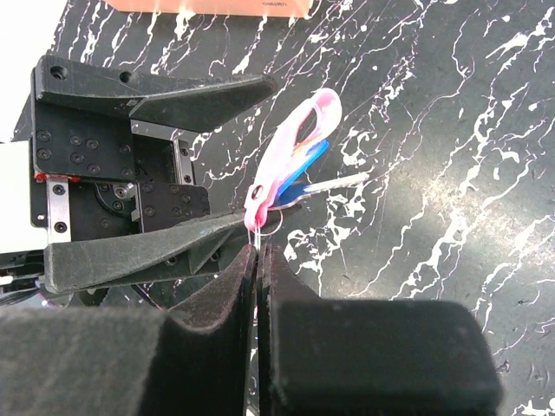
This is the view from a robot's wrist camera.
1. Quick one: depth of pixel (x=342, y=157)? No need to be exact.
0.38 meters, roughly.
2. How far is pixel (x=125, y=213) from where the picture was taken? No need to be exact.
0.20 meters or so.
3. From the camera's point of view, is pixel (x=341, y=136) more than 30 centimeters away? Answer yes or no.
yes
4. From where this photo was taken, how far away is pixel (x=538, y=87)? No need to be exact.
Pixel (x=538, y=87) sits about 0.31 meters away.
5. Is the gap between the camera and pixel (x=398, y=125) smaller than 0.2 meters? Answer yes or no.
no
